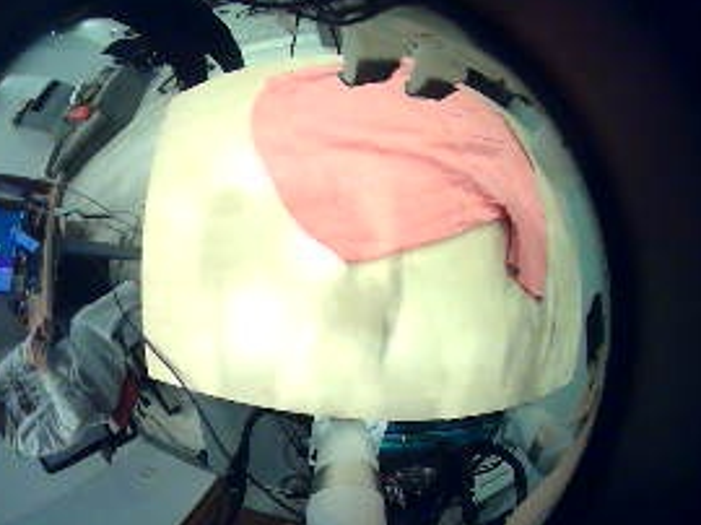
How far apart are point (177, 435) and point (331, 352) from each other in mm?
1737

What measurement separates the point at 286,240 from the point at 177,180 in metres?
0.272

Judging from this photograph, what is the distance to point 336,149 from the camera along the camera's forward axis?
0.305m

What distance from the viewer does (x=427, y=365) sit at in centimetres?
27.9

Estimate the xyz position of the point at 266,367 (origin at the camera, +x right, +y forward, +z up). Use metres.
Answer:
(-0.119, 0.247, -0.160)

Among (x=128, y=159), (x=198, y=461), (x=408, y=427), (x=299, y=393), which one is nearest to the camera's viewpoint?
(x=299, y=393)

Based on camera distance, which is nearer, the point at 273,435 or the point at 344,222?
the point at 344,222

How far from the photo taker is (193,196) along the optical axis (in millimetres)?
279

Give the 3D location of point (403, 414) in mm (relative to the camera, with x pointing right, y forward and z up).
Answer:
(107, 263, -224)

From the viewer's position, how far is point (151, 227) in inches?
10.21

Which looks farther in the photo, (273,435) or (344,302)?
(273,435)

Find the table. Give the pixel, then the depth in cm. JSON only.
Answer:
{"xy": [312, 307], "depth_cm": 27.1}

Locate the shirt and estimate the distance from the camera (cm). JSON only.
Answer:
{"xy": [403, 165], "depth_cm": 31.3}

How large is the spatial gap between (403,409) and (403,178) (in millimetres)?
346

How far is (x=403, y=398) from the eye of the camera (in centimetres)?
26.7

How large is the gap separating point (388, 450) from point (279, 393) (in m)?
0.266

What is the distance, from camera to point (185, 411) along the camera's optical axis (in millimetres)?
741

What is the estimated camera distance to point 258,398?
0.236 metres

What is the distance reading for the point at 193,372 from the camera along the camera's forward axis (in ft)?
0.738
